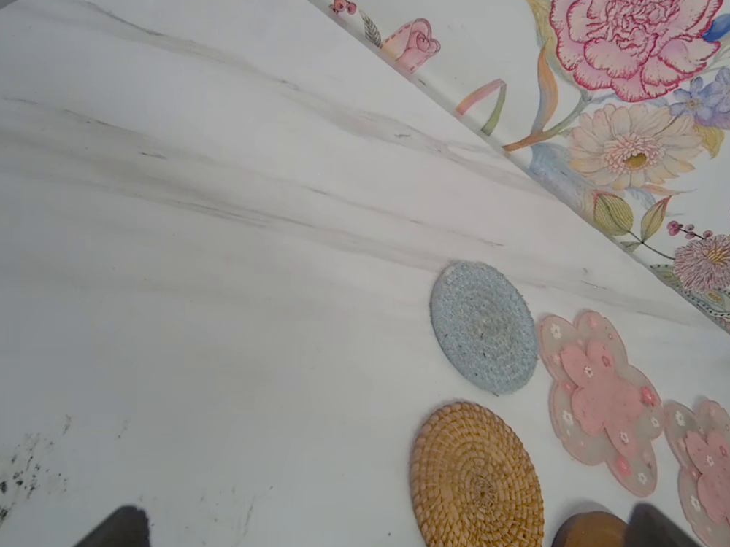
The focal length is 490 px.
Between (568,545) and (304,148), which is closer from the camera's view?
(568,545)

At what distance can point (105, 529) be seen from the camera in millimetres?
89

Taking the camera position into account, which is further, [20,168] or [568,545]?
[568,545]

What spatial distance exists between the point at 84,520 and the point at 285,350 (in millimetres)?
123

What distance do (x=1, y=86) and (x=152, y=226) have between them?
0.372ft

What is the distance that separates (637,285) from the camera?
21.74 inches

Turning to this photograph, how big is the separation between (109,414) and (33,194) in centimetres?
12.2

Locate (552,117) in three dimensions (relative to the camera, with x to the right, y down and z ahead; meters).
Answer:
(0.214, -0.166, 0.543)

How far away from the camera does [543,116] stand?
1.789ft

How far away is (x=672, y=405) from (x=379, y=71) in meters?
0.425

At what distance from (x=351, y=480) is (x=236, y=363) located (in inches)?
3.60

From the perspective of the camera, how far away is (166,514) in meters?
0.238

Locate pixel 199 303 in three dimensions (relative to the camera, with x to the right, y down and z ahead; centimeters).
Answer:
(-9.5, 1.5, 29.2)

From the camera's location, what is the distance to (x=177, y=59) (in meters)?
0.367

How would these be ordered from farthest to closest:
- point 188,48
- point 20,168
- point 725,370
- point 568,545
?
point 725,370
point 188,48
point 568,545
point 20,168

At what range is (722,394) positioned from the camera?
0.533m

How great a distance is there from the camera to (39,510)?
0.715 ft

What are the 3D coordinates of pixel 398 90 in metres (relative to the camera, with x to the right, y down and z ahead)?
(0.035, -0.174, 0.493)

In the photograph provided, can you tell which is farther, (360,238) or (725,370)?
(725,370)

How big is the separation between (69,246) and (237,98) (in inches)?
6.58

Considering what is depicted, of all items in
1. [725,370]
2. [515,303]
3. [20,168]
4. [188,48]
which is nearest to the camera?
[20,168]

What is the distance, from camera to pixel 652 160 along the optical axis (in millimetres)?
544

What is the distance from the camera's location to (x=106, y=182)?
0.978 feet
